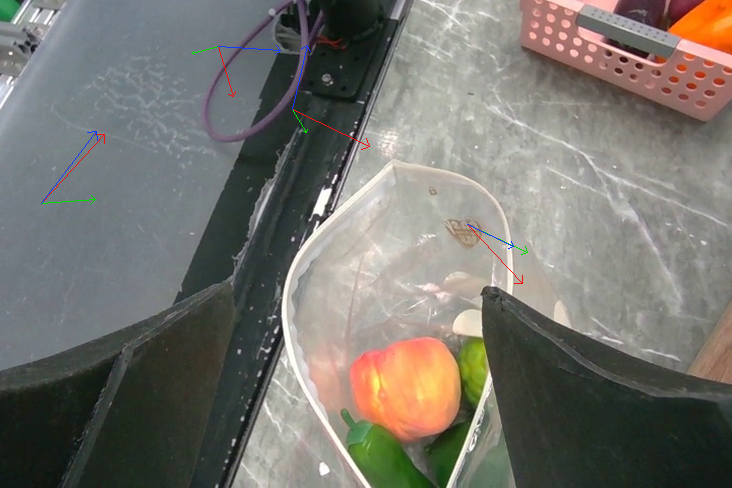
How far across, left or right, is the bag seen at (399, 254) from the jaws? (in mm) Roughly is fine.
right 32 millimetres
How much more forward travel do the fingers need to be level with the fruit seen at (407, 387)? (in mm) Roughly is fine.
33 millimetres
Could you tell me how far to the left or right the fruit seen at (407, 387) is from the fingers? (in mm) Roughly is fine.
right 30 millimetres
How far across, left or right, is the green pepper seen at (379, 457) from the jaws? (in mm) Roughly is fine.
right 11 millimetres
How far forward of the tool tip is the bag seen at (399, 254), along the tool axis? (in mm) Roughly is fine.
176 millimetres
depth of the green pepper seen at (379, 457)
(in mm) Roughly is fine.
276 millimetres
